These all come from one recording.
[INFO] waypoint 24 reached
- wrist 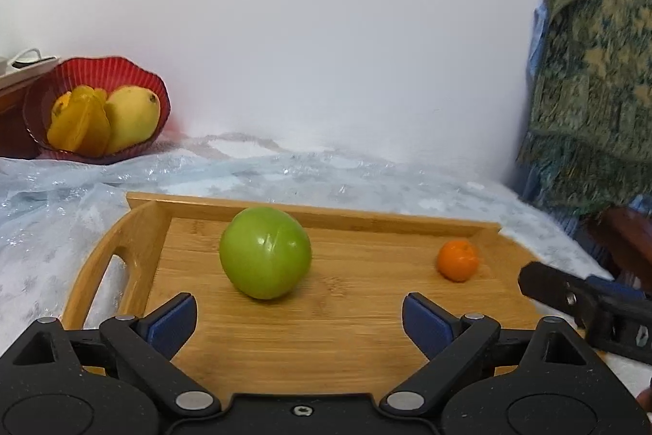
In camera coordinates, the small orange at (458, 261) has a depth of 282 millimetres.
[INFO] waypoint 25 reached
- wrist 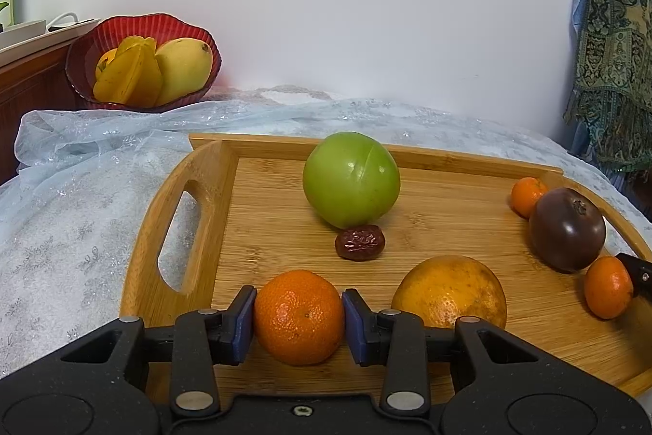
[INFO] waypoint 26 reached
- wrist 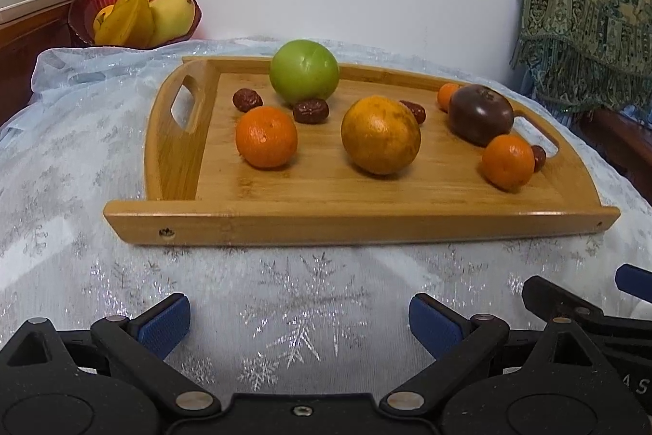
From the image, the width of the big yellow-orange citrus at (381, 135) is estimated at 53 millimetres.
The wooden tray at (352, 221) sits 185 millimetres from the camera.
